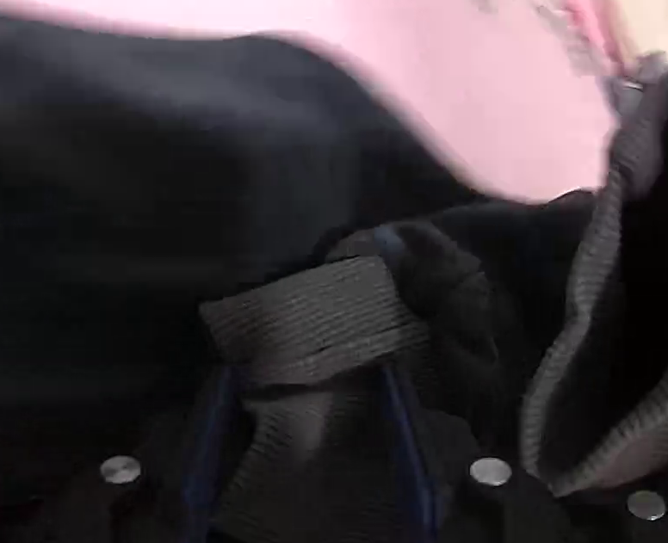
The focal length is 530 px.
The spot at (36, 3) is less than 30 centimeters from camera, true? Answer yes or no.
yes
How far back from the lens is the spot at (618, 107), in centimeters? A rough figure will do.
The depth is 47 centimeters.
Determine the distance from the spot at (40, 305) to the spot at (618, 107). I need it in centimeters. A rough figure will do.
approx 54 centimeters
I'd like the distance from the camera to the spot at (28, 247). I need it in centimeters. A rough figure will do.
Its depth is about 11 centimeters.
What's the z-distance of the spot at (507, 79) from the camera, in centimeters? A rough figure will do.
I'd say 32 centimeters.
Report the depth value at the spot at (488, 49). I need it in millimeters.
323 millimeters from the camera.
